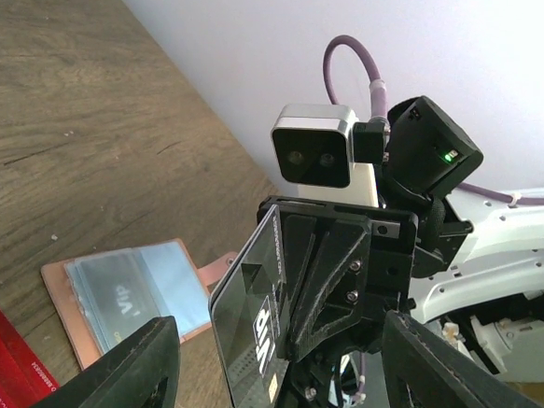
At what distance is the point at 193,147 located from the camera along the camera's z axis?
0.567 meters

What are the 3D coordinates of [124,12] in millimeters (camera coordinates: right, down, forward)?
(-258, -334, 638)

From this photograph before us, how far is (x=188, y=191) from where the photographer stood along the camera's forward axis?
0.494m

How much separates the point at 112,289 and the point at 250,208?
30.9 cm

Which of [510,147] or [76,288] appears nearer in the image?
[76,288]

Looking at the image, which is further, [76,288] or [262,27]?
[262,27]

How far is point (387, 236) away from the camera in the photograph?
22.4 cm

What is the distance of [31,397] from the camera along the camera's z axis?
232mm

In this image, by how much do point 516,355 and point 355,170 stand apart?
142.2 centimetres

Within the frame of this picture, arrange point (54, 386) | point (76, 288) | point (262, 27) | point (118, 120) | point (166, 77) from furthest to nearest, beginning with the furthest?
point (262, 27) → point (166, 77) → point (118, 120) → point (76, 288) → point (54, 386)

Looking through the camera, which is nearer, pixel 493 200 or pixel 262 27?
pixel 493 200

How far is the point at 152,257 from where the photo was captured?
37.1cm

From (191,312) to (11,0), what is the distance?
42.4 cm

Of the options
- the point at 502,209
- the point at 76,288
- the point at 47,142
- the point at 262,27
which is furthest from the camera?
the point at 262,27

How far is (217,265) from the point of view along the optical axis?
452mm

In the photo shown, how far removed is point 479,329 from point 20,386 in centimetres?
138.3

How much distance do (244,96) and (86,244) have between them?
0.476 m

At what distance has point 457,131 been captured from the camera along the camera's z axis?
0.267 metres

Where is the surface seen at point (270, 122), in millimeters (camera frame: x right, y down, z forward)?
(-4, -162, 729)

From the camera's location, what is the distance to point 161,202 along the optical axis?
1.449 feet

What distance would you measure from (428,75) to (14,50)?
1.977 ft

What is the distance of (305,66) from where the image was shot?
0.676 meters

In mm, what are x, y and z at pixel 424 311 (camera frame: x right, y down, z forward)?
(178, 125, 421)
